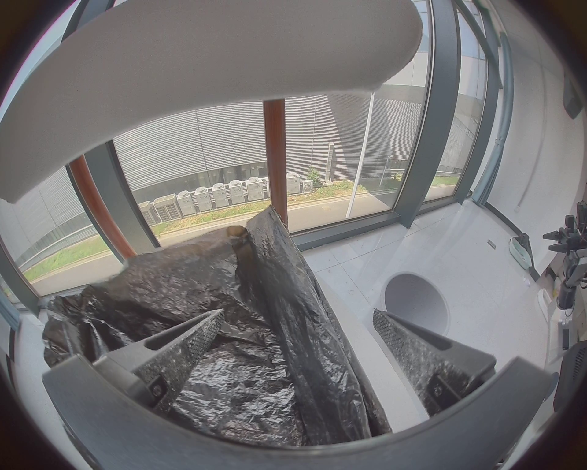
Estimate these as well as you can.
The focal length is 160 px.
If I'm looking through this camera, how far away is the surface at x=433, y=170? 0.702 meters.
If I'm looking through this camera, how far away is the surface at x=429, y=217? 1.132 meters.
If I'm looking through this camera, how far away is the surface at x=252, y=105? 0.410 meters.
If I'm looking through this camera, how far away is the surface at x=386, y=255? 0.788 meters.
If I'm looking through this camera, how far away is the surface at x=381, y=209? 1.000 meters.
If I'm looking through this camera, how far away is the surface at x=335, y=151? 0.623 meters.
